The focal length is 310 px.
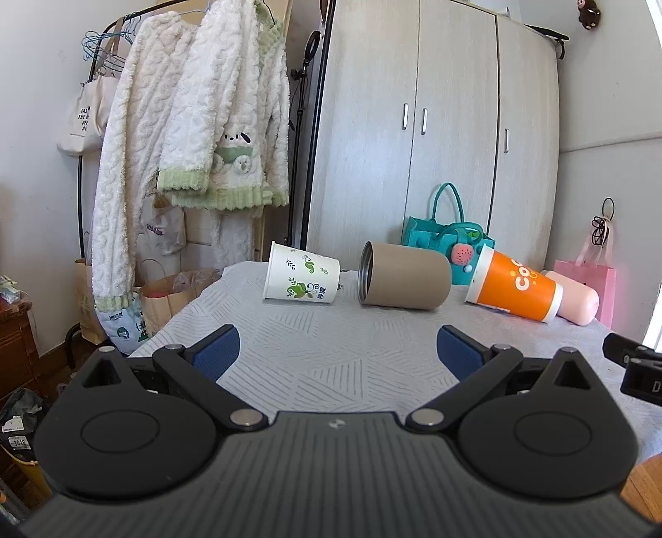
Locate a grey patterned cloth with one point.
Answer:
(331,356)

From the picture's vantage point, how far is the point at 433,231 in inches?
39.16

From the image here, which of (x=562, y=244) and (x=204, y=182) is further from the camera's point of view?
(x=562, y=244)

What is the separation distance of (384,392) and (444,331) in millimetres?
100

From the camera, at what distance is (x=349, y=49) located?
3.117 feet

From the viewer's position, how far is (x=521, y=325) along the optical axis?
0.348 m

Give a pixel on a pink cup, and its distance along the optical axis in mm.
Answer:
[577, 299], 352 mm

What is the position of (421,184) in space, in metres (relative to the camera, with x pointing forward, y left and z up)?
(1.072, -0.315, 0.257)

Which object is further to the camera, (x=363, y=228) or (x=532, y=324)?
(x=363, y=228)

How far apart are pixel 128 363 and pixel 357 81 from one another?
1130 millimetres

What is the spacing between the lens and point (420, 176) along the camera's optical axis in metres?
1.066

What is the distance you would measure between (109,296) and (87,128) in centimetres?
64.5

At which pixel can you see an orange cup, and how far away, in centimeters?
(514, 286), 36.5 centimeters

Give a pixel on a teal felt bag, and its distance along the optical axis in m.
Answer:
[449,238], 0.902 m

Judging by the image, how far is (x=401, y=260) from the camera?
35.2 centimetres

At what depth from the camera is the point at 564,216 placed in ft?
3.501

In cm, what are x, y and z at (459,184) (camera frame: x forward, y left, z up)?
(107.4, -46.8, 26.8)

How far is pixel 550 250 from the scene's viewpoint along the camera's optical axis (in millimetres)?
1153

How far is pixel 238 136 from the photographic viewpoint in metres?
0.710

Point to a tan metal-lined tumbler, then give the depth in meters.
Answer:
[404,274], 0.347 meters

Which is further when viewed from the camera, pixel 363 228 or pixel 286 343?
pixel 363 228

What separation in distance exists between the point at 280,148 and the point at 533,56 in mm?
1204
